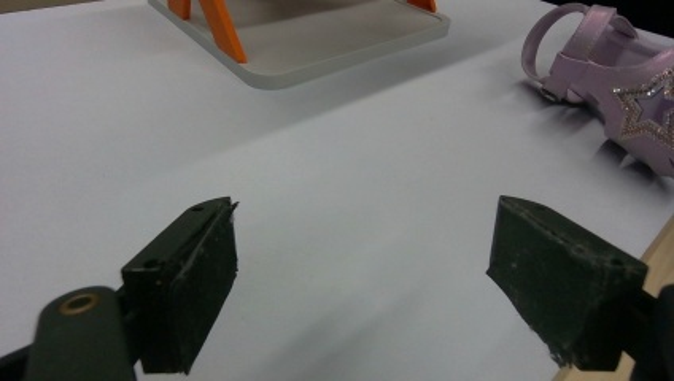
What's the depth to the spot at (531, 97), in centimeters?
It's roughly 28.8 cm from the lens.
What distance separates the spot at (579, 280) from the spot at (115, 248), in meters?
0.173 m or so.
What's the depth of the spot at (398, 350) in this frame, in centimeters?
It's roughly 13.4 cm from the lens.
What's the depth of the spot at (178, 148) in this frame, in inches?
8.2 in or so.
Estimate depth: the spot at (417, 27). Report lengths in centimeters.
About 35.4 cm from the camera.
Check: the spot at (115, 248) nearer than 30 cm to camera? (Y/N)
Y
